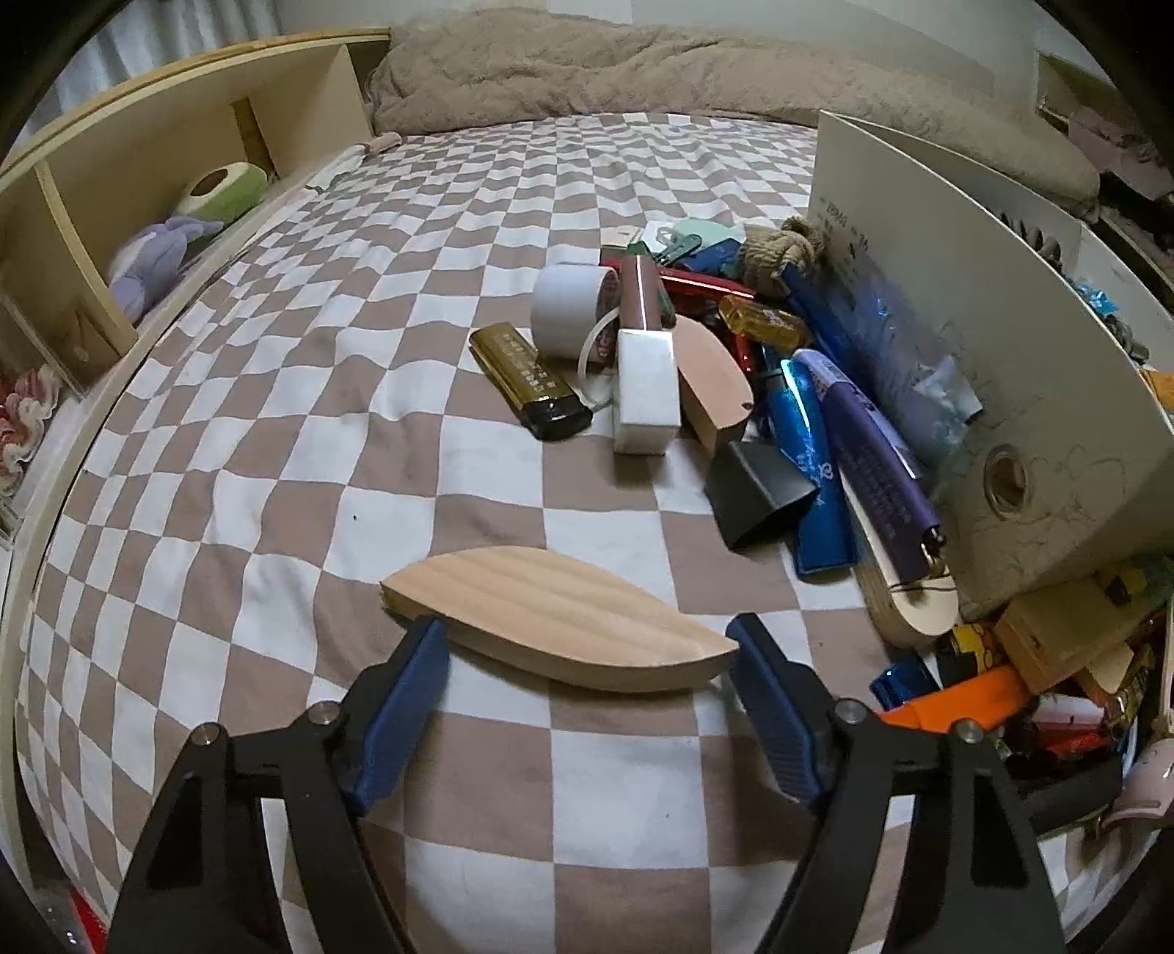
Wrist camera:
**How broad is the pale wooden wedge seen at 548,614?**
1.3 inches

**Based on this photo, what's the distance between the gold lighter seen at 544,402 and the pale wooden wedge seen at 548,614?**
3.6 inches

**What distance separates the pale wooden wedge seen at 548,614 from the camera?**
4.5 inches

